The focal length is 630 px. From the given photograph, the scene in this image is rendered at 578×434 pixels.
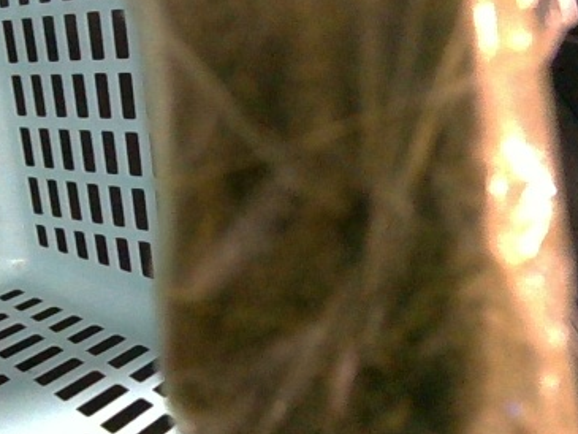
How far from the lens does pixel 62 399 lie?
0.252 metres

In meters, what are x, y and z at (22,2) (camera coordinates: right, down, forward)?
(-0.124, -0.101, 0.283)

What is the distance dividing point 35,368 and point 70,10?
0.522 feet

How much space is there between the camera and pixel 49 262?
32.7 cm

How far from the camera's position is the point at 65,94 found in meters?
0.288

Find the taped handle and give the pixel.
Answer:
(368, 236)

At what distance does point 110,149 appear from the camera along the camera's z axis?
286 millimetres

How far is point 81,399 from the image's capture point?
0.828 feet

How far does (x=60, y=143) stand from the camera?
299 millimetres

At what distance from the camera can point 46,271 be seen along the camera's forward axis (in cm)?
32.7

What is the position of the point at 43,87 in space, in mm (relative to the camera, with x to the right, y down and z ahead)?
(-118, -63, 294)

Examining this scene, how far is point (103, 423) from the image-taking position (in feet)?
0.795
